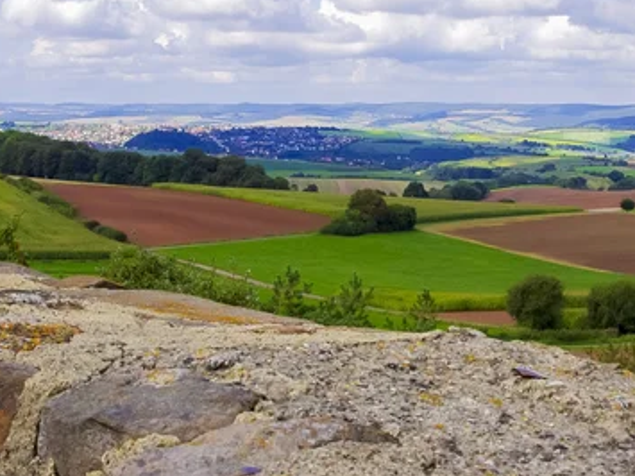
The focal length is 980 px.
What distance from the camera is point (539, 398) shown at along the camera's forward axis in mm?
8642

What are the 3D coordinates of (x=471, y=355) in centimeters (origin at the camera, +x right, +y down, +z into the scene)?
(152, 116, 963)

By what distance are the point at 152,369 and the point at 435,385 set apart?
251 centimetres

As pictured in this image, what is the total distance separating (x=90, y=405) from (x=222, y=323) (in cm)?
499

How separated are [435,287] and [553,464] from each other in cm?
6558

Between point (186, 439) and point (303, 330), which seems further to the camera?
point (303, 330)

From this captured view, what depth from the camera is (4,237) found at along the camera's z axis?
4472 centimetres

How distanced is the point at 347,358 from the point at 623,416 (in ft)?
8.46

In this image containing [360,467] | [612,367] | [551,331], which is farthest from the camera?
[551,331]

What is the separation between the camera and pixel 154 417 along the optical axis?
7.52 meters

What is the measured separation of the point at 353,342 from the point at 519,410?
89.3 inches

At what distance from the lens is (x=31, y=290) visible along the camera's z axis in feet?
43.8

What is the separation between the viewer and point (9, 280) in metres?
14.4

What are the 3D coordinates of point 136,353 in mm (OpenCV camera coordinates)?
(-1681, 1073, 9257)

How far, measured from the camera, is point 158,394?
7917 mm

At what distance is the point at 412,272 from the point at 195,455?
72.3 meters

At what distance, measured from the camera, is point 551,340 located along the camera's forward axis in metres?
54.4

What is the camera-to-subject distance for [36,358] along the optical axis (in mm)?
8979

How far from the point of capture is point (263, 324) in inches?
499

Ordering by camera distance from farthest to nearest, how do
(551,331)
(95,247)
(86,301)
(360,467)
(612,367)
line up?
1. (95,247)
2. (551,331)
3. (86,301)
4. (612,367)
5. (360,467)

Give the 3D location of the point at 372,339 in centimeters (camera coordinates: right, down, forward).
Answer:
(60, 108, 1048)

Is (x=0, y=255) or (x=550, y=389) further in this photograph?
(x=0, y=255)

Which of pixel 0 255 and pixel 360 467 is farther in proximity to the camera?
pixel 0 255
